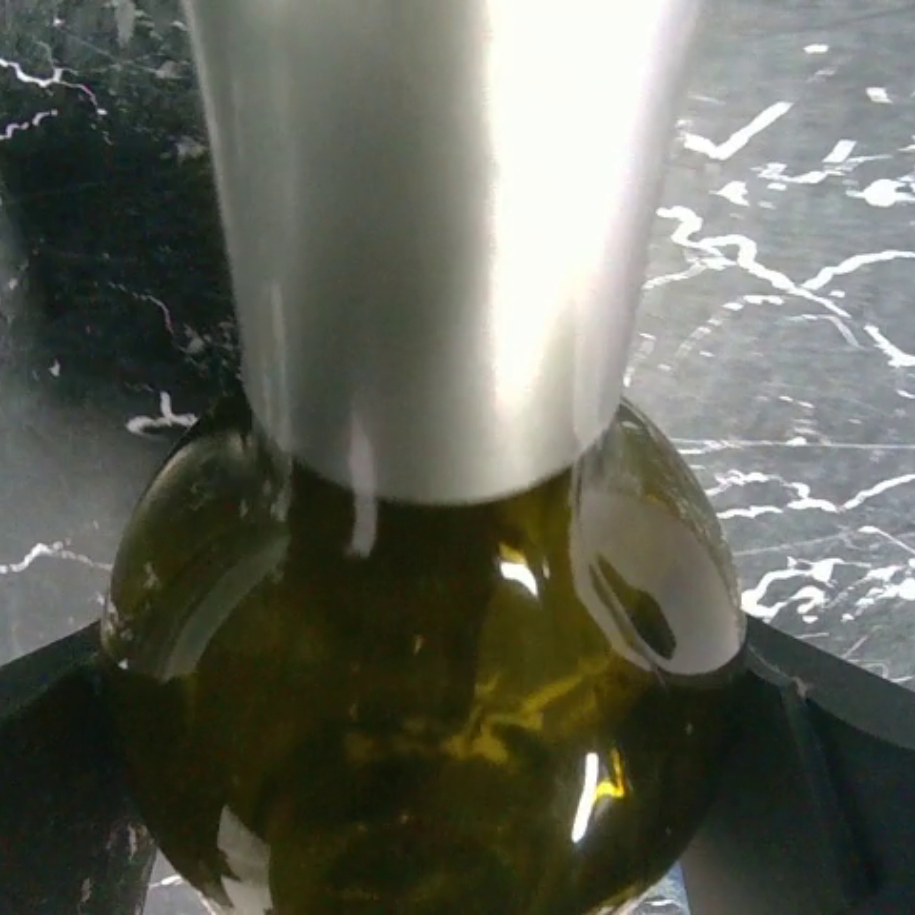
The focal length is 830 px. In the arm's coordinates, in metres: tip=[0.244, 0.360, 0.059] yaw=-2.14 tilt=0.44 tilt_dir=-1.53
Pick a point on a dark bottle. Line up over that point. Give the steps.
Dark bottle: at (422, 681)
Spot straight below the gripper: (363, 457)
Error right in the picture ≈ -0.020 m (as if seen from straight overhead; perspective puts the point's pixel right of the landing spot)
Error up in the picture ≈ 0.036 m (as if seen from straight overhead; perspective puts the point's pixel below the landing spot)
Picture right, in the arm's axes = (cos(yaw), sin(yaw)) = (cos(-2.14), sin(-2.14)) = (-0.539, -0.842)
Picture up, in the arm's axes = (-sin(yaw), cos(yaw)) = (0.842, -0.539)
Move = error right × picture right + error up × picture up = -0.020 × (-0.539, -0.842) + 0.036 × (0.842, -0.539) = (0.041, -0.003) m
Goal = tip + move = (0.244, 0.360) + (0.041, -0.003) = (0.285, 0.357) m
Distance to move = √(0.041² + (-0.003)²) = 0.041 m
Already lined up (within 0.02 m)? 0.041 ≥ 0.02, so no
